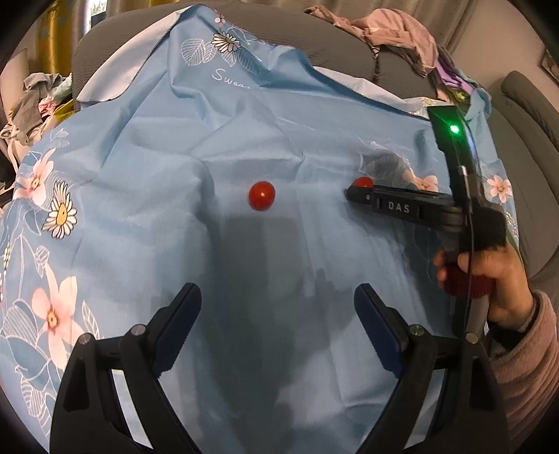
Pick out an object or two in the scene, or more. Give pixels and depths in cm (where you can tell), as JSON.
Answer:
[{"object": "blue flowered cloth", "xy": [147, 182], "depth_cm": 16.7}, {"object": "grey sofa", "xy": [314, 38]}]

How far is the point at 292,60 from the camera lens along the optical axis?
33.9cm

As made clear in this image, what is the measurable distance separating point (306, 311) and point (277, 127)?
22.0cm

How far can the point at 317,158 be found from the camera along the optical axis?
9.11 inches

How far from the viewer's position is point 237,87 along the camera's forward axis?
0.358 meters

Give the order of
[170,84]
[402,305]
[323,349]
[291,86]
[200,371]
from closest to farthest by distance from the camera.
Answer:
[200,371]
[323,349]
[402,305]
[170,84]
[291,86]

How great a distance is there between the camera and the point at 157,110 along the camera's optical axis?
9.95 inches

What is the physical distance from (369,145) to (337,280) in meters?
0.264

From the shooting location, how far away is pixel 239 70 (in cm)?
34.9

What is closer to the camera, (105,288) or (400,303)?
(105,288)

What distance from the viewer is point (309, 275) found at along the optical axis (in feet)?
0.611

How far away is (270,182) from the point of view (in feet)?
0.732

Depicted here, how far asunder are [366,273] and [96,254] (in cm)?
25.7

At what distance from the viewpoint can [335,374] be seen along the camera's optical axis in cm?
14.1

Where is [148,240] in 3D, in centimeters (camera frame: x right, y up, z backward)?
(-10.5, -0.9, -14.7)

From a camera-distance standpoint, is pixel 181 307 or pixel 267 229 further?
pixel 267 229

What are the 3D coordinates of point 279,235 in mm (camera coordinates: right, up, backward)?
(-1, -6, -201)

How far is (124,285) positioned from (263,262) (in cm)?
12.2
